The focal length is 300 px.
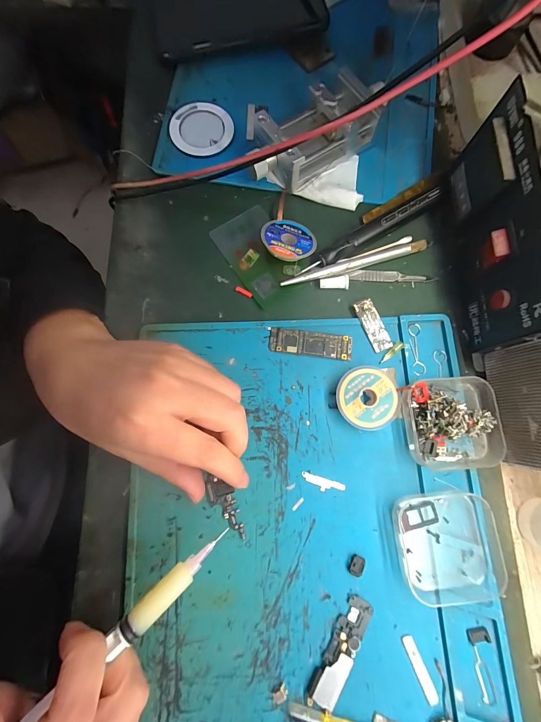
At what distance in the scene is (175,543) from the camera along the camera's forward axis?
20.4 centimetres

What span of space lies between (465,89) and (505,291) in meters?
0.220

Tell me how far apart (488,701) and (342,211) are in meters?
0.366

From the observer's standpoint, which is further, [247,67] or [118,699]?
[247,67]

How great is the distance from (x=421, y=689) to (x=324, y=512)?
0.119m

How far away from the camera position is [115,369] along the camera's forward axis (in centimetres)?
17.7

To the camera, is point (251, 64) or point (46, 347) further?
point (251, 64)

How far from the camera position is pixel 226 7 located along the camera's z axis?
1.296ft

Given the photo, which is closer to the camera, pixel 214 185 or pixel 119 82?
pixel 214 185

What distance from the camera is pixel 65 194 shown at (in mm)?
1028

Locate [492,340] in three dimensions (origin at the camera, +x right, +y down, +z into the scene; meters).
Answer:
(0.158, -0.014, 0.211)

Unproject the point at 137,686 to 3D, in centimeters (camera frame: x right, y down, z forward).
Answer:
(-6.9, 16.9, 15.4)

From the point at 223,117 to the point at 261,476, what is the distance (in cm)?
31.9

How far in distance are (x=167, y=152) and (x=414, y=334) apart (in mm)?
274

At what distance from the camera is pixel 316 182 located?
26.2cm

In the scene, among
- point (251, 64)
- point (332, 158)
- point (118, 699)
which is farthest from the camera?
point (251, 64)

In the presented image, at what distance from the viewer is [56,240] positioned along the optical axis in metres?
0.302

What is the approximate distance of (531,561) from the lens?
8.34 inches

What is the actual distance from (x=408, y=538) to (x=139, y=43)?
99.0 cm

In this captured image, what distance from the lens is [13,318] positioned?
26.2 centimetres

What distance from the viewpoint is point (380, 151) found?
10.89 inches

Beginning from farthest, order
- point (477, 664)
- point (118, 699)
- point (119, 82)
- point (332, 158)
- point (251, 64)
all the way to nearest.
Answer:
1. point (119, 82)
2. point (251, 64)
3. point (332, 158)
4. point (477, 664)
5. point (118, 699)

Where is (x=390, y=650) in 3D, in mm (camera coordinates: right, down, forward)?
(78, 188, 193)
